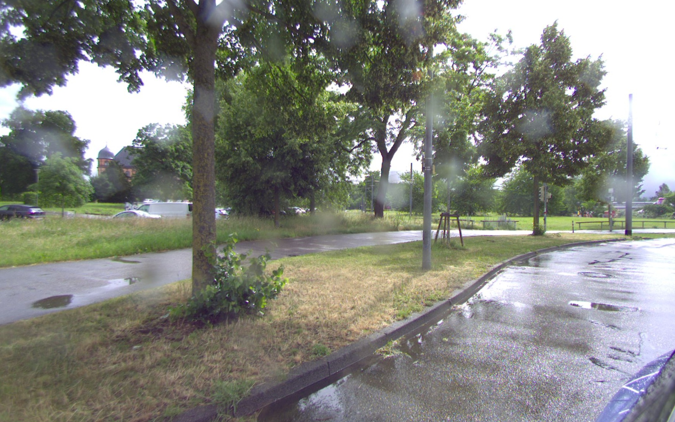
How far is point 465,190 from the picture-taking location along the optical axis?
65059 millimetres

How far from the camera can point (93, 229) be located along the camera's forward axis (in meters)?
12.7

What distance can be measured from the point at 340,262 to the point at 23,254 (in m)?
7.53

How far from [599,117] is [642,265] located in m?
11.7

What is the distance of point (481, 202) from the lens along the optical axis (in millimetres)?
64695

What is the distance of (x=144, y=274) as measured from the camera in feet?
25.1

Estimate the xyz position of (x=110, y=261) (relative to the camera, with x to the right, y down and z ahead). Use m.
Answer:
(-6.13, 1.31, 9.98)

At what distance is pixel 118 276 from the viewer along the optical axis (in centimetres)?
729

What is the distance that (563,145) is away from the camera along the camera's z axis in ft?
66.9

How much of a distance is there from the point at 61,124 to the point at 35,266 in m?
68.2

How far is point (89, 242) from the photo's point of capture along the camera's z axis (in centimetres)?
1001

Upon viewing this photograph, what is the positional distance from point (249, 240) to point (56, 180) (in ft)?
91.7

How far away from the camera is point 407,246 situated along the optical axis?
1314 cm

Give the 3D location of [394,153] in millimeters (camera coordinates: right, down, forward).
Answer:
(4128, -4029, 26471)

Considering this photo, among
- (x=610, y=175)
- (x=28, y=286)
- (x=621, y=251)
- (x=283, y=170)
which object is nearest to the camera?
(x=28, y=286)

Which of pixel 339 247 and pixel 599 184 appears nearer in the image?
pixel 339 247

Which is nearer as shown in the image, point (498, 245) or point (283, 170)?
point (498, 245)

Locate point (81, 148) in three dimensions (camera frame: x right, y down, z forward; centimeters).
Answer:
(-4378, -1033, 6305)

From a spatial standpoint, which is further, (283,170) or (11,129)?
(11,129)

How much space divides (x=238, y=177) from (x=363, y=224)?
7.60 metres

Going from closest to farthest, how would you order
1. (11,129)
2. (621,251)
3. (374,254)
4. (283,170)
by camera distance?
(374,254)
(621,251)
(283,170)
(11,129)

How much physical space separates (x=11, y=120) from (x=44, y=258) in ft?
234

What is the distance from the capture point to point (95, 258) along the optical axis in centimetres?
949
